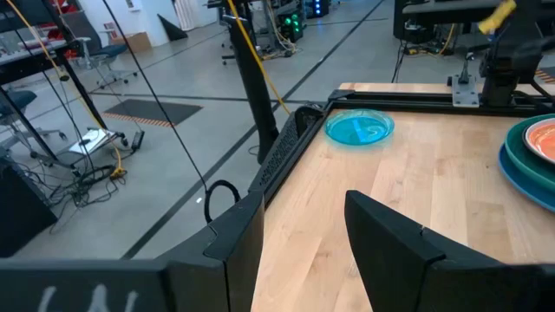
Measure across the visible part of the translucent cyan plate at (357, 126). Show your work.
Physical size ≈ 15.4 cm
Edges: (325, 127), (394, 127)
Size in the image = 394 - 325 = 69 px
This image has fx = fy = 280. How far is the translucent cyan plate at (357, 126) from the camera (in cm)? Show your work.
Distance from the camera = focal length · physical size / size in the image = 280 · 15.4 / 69 = 62.5 cm
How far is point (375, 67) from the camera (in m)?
3.431
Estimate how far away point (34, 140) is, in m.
2.811
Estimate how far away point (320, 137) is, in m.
0.658
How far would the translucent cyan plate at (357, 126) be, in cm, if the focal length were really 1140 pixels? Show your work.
Distance from the camera = focal length · physical size / size in the image = 1140 · 15.4 / 69 = 254.4 cm
